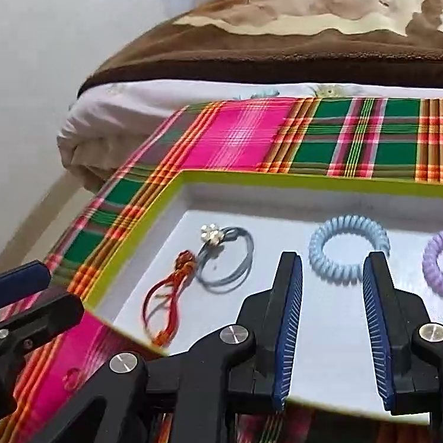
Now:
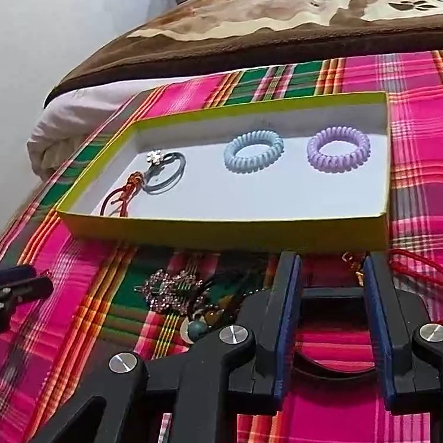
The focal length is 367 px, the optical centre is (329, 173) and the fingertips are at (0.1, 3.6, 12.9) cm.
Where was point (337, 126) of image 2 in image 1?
out of view
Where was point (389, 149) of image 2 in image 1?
out of view
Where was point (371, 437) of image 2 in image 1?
out of view
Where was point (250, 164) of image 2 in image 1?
[348, 274]
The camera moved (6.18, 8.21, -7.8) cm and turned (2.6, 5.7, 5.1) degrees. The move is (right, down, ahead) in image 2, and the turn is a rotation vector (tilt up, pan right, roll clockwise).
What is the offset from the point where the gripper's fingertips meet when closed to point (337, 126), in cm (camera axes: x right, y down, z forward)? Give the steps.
Match in image 1: out of view, so can't triangulate
Depth by eye ≈ 32.2 cm
Right of the camera = (x - centre x) × depth / focal length = (337 - 329) × 32.2 / 367 = 0.7 cm
Down from the camera = (y - centre y) × depth / focal length = (126 - 173) × 32.2 / 367 = -4.1 cm
From the fingertips = (right, down, depth) - fingertips = (0.7, -4.1, 32.2) - (0.1, 3.6, 12.9) = (0.6, -7.7, 19.3) cm
Would the fingertips close on that exact spot? no
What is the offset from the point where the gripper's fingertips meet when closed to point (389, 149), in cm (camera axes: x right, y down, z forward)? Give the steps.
Match in image 1: out of view, so can't triangulate
Depth by eye ≈ 26.3 cm
Right of the camera = (x - centre x) × depth / focal length = (389 - 329) × 26.3 / 367 = 4.3 cm
Down from the camera = (y - centre y) × depth / focal length = (149 - 173) × 26.3 / 367 = -1.7 cm
From the fingertips = (right, down, depth) - fingertips = (4.3, -1.7, 26.3) - (0.1, 3.6, 12.9) = (4.2, -5.3, 13.4) cm
Would the fingertips close on that exact spot? no
